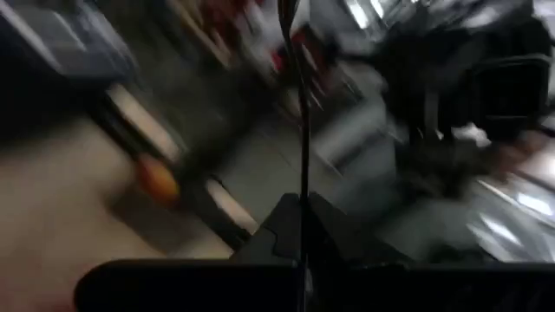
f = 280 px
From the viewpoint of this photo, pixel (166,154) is 68 cm away.
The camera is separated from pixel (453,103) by 25 cm.
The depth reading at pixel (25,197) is 38 cm.
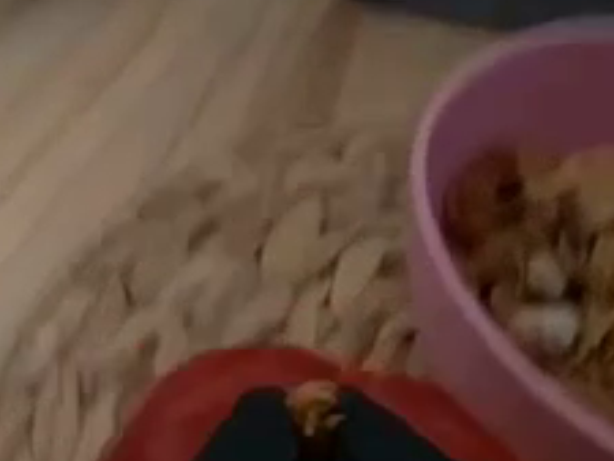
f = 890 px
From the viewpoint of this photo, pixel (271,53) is 38 cm away.
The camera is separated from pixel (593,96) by 25 cm.
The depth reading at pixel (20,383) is 23 cm.
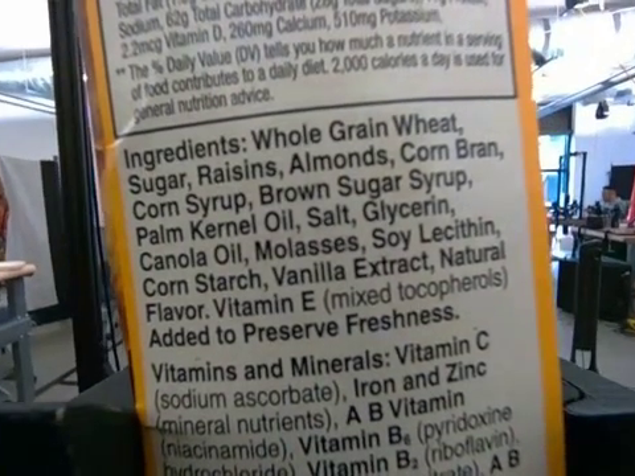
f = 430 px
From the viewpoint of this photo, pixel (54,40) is 57 cm away.
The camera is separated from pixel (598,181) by 498 cm.
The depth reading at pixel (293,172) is 5 cm.
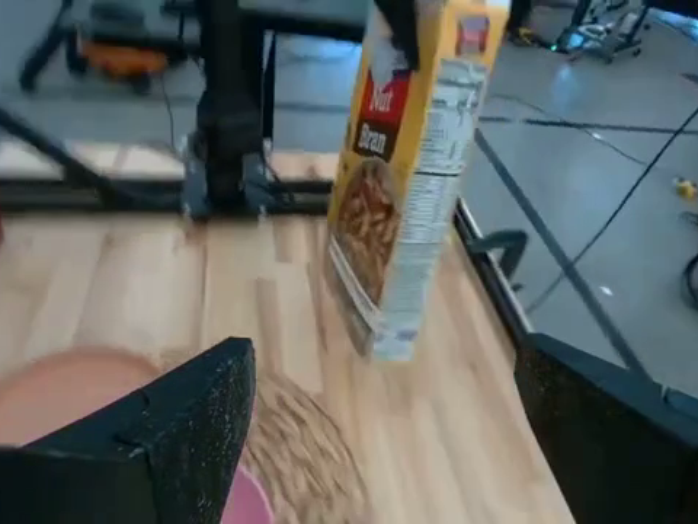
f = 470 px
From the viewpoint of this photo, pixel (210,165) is 66 cm away.
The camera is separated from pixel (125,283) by 59 cm.
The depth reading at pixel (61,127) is 229 cm.
